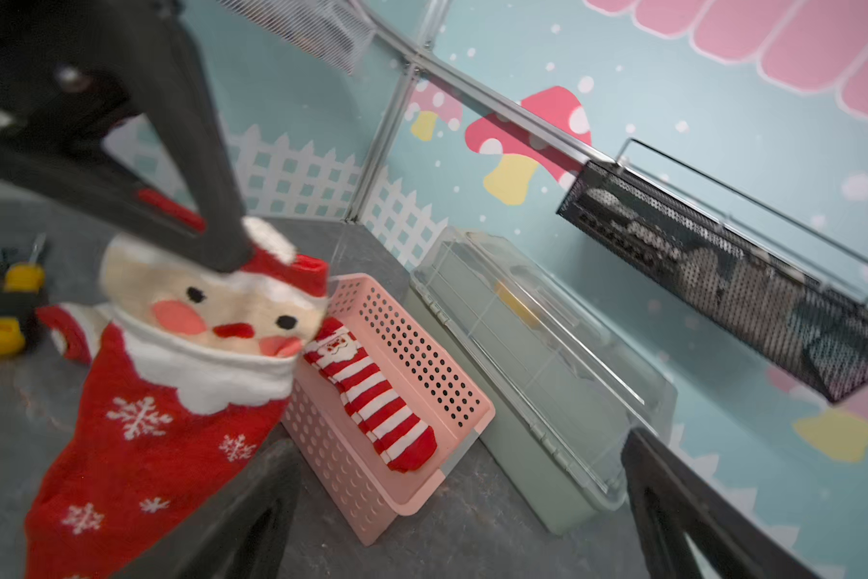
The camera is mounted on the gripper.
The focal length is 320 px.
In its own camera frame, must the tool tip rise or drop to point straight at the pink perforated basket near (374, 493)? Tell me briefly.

Go down to aim at the pink perforated basket.

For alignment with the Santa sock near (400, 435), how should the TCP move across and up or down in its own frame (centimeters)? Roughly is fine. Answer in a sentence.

The gripper should go 7 centimeters to the left and 27 centimeters down.

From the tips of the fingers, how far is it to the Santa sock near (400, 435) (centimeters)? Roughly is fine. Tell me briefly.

About 36 centimeters from the Santa sock near (400, 435).

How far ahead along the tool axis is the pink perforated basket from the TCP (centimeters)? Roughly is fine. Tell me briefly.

Still 12 centimeters.

